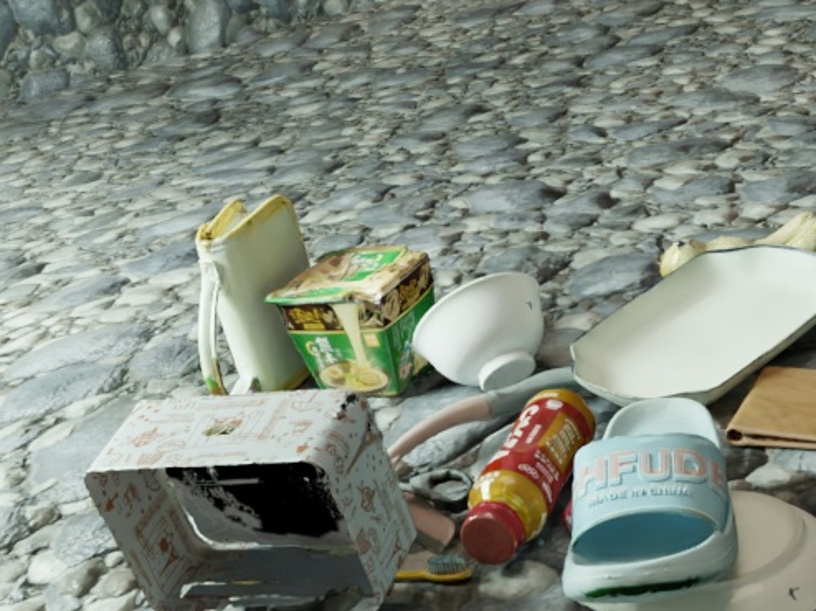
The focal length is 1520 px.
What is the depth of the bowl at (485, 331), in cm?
127.2
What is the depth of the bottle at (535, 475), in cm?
108.1
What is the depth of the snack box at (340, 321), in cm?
132.5
